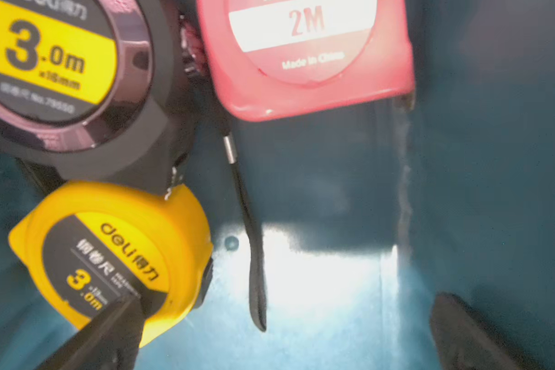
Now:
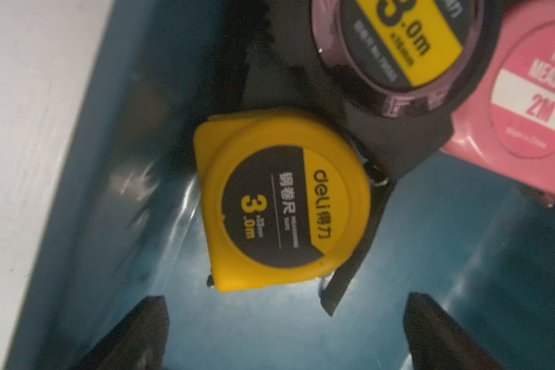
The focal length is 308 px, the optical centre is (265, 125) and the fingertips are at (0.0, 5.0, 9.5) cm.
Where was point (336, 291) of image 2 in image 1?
[255, 306]
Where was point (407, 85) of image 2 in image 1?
[90, 107]
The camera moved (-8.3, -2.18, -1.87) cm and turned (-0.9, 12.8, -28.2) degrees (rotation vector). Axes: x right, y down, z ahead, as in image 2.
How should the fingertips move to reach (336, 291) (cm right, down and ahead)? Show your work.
Match in image 1: (255, 306)
Lens distortion: small
With the camera's turn undone = (255, 306) rotated by (0.9, -12.8, 28.2) degrees = (98, 266)
Disparity in x = 98 - 336 = -238 px
Pixels from centre = 98 - 265 = -167 px
Depth = (focal length × move right - pixels from centre × move ahead) / disparity = (308 × (-8.3) - (-167) × (-1.87)) / (-238) = (-2556.4 - 312.29) / (-238) = -2868.69 / (-238) = 12.1 cm
Right of the camera ≈ 2.7 cm
Down from the camera ≈ 6.1 cm
Offset = (right, down, depth) - fingertips = (2.7, 6.1, 12.1) - (0.0, 5.0, 9.5) = (2.7, 1.1, 2.6) cm
Between the fingers? no
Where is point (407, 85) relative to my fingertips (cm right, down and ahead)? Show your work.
Match in image 1: (90, 107)
Lens distortion: small
With the camera's turn undone = (90, 107) rotated by (0.9, -12.8, 28.2) degrees = (24, -14)
Disparity in x = 24 - 407 = -383 px
Pixels from centre = 24 - 265 = -241 px
Depth = (focal length × move right - pixels from centre × move ahead) / disparity = (308 × (-8.3) - (-241) × (-1.87)) / (-383) = (-2556.4 - 450.67) / (-383) = -3007.07 / (-383) = 7.9 cm
Right of the camera = (x - centre x) × depth / focal length = (407 - 265) × 7.9 / 308 = 3.6 cm
Down from the camera = (y - centre y) × depth / focal length = (85 - 125) × 7.9 / 308 = -1.0 cm
Offset = (right, down, depth) - fingertips = (3.6, -1.0, 7.9) - (0.0, 5.0, 9.5) = (3.6, -6.0, -1.6) cm
Between the fingers? no
